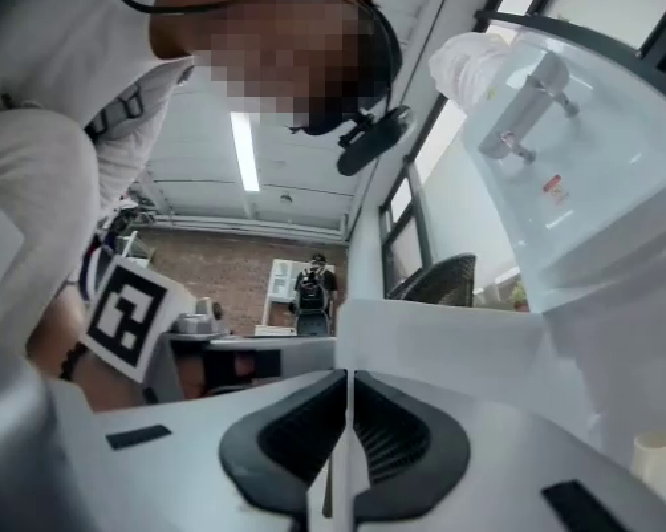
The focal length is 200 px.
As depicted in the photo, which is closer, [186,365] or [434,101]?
[186,365]

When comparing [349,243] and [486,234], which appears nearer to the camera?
[486,234]

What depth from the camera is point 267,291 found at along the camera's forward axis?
10.667ft

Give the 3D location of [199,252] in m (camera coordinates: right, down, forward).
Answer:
(-2.488, -0.262, 3.436)

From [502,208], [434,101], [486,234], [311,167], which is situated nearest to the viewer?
[502,208]

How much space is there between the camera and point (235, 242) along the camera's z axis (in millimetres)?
3594

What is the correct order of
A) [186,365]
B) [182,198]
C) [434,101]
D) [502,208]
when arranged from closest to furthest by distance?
[186,365], [502,208], [434,101], [182,198]

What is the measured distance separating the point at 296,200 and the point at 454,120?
2.585 meters

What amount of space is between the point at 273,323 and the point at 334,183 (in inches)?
91.71

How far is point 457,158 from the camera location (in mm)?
1288

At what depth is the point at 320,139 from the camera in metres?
2.320

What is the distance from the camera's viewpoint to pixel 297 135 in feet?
7.486

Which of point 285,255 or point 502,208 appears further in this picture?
point 285,255

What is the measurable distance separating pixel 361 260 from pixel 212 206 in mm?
2954

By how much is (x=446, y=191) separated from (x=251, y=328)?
3114mm

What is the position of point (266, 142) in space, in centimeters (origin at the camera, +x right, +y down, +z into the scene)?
(-89.6, -160.5, 236.9)

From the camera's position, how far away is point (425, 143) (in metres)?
1.818

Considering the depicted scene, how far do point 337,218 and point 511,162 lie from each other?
3.454m

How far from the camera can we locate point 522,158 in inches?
9.32

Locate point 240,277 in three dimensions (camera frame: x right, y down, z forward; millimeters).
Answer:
(-1578, 194, 3307)

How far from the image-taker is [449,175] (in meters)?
1.395

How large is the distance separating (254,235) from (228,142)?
170.2 cm

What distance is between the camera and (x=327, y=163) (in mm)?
2630
